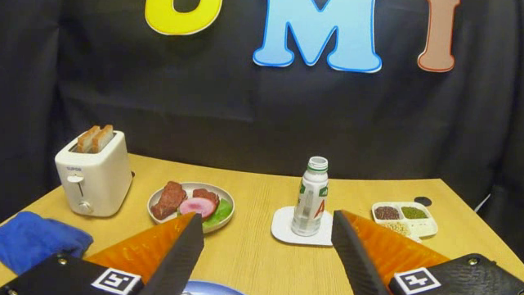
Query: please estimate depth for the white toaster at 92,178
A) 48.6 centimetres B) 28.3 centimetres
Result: A
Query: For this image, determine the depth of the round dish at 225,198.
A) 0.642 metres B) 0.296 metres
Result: A
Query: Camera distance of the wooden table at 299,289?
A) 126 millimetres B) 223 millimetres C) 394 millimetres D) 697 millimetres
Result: C
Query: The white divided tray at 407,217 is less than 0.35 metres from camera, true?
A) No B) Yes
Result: A
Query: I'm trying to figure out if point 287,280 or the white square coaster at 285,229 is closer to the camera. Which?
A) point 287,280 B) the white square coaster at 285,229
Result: A
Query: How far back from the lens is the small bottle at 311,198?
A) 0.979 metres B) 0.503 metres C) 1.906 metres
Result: B
